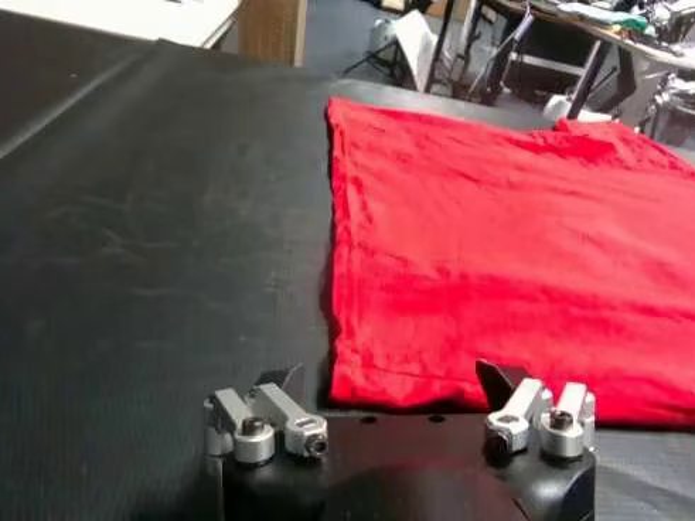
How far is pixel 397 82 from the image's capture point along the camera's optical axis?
128.62 inches

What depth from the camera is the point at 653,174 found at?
0.550m

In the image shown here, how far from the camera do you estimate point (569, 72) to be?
11.808 feet

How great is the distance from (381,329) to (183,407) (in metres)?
0.110

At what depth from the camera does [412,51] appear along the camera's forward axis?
9.892ft

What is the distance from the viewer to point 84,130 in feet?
1.266

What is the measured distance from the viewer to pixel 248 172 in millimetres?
381

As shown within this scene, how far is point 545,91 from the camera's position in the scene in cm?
373.8

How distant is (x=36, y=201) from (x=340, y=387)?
23.0 cm

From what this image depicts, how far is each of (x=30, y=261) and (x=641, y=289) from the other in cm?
40.7

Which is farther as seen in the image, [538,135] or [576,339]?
[538,135]

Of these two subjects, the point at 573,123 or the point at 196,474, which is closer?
the point at 196,474

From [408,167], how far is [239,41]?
2.850ft

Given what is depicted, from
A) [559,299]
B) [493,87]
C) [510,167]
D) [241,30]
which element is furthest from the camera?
[493,87]

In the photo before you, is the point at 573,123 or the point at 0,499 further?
the point at 573,123

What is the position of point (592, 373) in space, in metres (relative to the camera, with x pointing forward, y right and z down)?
(0.261, 0.142, 0.065)

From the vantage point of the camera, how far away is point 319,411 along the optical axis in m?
0.216

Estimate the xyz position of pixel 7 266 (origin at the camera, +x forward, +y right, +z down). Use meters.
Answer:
(0.253, -0.178, 0.003)

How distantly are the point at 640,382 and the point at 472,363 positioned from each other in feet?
0.336

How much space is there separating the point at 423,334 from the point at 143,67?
0.445 meters

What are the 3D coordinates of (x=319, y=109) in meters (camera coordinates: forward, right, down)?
(0.518, -0.031, -0.167)

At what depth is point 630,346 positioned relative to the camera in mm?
287

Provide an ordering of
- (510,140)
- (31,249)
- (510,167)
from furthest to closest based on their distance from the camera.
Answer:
(510,140)
(510,167)
(31,249)
